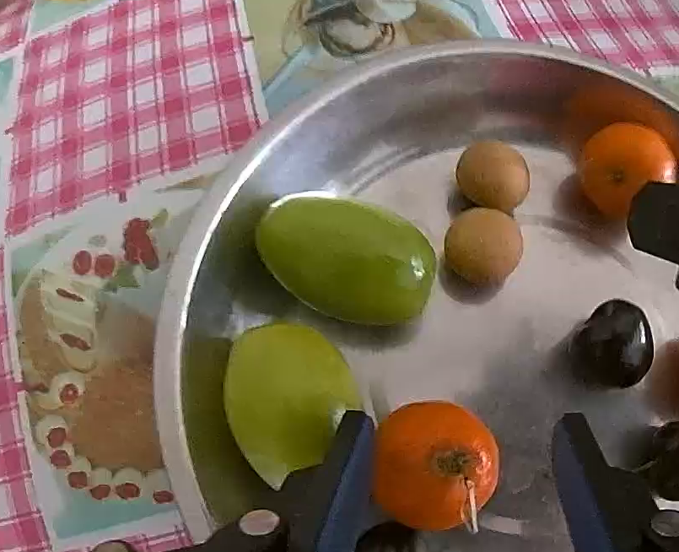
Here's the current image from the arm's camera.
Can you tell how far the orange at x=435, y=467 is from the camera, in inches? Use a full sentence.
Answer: Seen from the camera, the orange at x=435, y=467 lies at a depth of 4.8 inches.
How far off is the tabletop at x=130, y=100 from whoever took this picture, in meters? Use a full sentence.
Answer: The tabletop at x=130, y=100 lies at roughly 0.208 meters from the camera.
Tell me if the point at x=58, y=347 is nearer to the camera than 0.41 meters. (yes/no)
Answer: Yes.
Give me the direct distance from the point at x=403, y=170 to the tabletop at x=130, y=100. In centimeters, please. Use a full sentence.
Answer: The distance separating the point at x=403, y=170 and the tabletop at x=130, y=100 is roughly 12.6 centimeters.
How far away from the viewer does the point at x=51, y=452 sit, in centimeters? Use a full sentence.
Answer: The estimated depth of the point at x=51, y=452 from the camera is 15.9 centimeters.
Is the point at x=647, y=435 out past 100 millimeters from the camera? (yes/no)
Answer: Yes.
